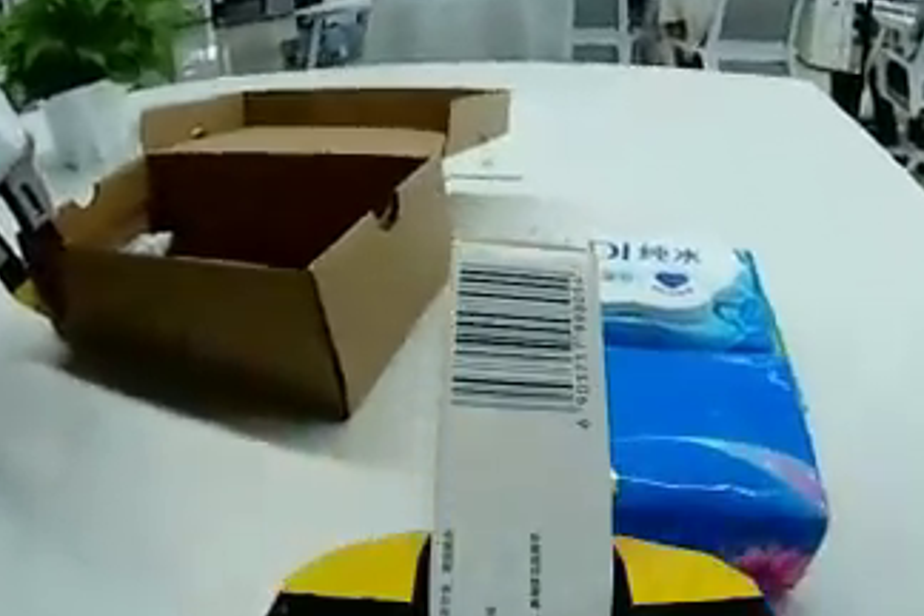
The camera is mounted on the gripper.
The width across the barcode works out to 2.1 centimeters.
Along the camera's viewing axis, the blue tissue pack is 22.2 centimeters out.
By my estimate, the white table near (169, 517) is 24.7 centimeters from the camera.
The white table lies at a distance from the blue tissue pack near (694, 403) of about 24.9 centimeters.
By my estimate, the potted plant is 68.7 centimeters from the camera.
